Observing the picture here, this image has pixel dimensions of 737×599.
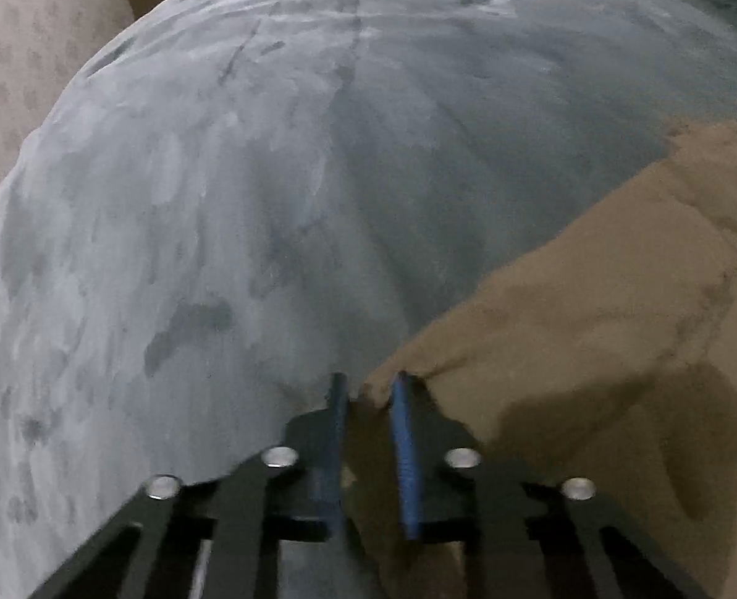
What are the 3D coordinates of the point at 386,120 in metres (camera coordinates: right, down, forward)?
(0.011, -0.108, 0.212)

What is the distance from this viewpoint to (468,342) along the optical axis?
4.79 inches

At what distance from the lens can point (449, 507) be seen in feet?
0.205

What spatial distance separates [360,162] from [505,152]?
0.267 ft

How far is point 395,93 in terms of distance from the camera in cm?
22.0

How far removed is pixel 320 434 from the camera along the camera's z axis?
8.4 centimetres

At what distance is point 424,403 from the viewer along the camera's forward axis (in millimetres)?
92

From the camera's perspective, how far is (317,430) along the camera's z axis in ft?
0.280

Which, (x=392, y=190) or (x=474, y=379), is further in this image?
(x=392, y=190)

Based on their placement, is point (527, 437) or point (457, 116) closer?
point (527, 437)

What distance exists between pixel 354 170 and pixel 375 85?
0.082 meters

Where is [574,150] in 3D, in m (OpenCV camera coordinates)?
(0.120, -0.086, 0.185)

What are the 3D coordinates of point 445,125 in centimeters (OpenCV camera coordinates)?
(4.6, -10.4, 20.7)

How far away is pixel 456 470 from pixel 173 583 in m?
0.060

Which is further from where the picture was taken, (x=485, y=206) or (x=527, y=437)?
(x=485, y=206)

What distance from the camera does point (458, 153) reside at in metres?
0.194

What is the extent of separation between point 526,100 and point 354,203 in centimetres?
14.2

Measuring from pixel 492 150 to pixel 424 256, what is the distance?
0.086 metres

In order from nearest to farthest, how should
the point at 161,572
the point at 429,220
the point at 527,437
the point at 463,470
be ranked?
the point at 161,572 < the point at 463,470 < the point at 527,437 < the point at 429,220

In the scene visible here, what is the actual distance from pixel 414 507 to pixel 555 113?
238 mm

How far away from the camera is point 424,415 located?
8.8 centimetres

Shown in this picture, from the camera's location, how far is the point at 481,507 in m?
0.058

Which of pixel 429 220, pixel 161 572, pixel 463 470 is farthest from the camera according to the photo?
pixel 429 220
